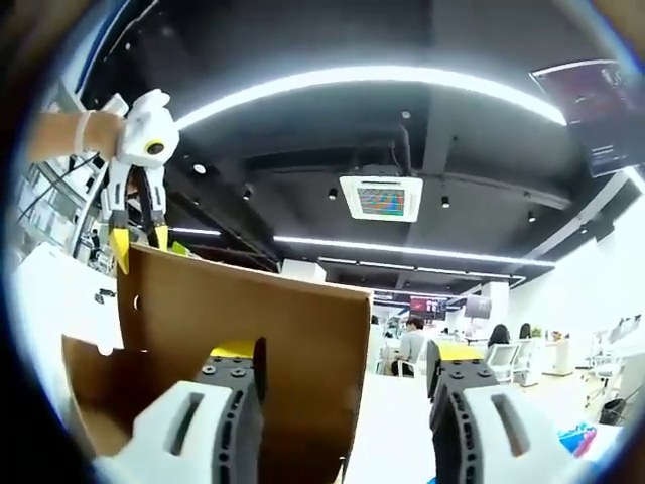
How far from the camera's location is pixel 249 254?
5.201 metres

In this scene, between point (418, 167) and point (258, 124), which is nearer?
point (258, 124)

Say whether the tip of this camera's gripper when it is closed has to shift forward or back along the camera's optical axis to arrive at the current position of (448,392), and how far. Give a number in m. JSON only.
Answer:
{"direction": "back", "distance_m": 0.071}

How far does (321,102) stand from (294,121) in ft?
1.308

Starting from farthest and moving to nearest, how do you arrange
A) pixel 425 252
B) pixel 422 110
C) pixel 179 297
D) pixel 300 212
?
pixel 425 252
pixel 300 212
pixel 422 110
pixel 179 297

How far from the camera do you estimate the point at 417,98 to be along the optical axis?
153.9 cm

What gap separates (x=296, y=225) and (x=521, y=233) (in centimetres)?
429.0

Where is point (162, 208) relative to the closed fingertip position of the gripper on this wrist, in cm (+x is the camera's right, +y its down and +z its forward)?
(-23.5, -10.3, 7.1)

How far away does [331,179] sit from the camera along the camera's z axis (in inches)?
107.80

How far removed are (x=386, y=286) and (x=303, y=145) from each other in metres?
4.698

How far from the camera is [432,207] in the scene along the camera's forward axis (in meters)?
2.908

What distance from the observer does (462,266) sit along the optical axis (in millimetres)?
4447

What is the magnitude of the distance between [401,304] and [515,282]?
3.425 meters

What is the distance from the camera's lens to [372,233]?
3802mm

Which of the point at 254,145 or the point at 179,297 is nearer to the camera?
the point at 179,297

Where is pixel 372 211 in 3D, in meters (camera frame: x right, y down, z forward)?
(0.468, -0.478, 2.884)

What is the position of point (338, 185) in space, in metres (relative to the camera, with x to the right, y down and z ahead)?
(-0.003, -0.826, 2.806)

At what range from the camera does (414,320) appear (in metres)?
2.619

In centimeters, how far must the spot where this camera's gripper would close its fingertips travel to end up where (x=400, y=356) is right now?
256.4

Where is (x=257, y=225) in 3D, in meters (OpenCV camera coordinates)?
(-1.652, -0.421, 4.120)

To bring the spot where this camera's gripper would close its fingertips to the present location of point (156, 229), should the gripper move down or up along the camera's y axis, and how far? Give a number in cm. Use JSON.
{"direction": "up", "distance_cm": 7.5}

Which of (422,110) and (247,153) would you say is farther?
(247,153)

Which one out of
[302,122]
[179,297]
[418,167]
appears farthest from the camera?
[418,167]

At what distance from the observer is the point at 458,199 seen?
2628mm

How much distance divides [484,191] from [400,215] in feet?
4.194

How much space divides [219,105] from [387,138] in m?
1.765

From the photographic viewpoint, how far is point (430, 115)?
1675 mm
